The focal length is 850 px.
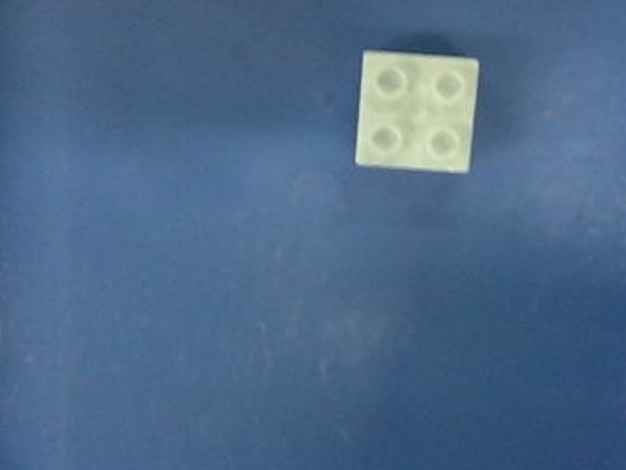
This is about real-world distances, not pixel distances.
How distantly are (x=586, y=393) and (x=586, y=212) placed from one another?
6.2 cm

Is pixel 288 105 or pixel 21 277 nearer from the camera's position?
pixel 288 105

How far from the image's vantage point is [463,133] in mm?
257

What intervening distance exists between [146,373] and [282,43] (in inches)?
4.66

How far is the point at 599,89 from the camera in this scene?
0.259 metres

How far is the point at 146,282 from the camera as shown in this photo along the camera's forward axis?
28.6 cm

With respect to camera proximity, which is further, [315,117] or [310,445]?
[310,445]

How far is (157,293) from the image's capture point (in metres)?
0.287

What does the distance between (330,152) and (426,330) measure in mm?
67

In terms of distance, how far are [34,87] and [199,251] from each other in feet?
0.238

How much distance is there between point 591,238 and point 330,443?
0.111 m

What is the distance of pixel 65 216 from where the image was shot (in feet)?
0.929

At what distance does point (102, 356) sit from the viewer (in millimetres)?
294

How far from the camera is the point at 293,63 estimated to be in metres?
0.265

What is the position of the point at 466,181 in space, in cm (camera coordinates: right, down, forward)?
(4.9, -1.7, 26.8)

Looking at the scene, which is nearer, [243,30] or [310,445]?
[243,30]

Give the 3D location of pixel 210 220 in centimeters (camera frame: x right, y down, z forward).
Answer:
(-3.3, -0.5, 28.0)

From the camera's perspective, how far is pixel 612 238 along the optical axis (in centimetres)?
26.9

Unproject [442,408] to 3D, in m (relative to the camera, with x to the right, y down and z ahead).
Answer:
(0.044, 0.058, 0.287)

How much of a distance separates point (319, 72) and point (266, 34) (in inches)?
0.80

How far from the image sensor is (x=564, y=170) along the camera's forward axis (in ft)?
0.871
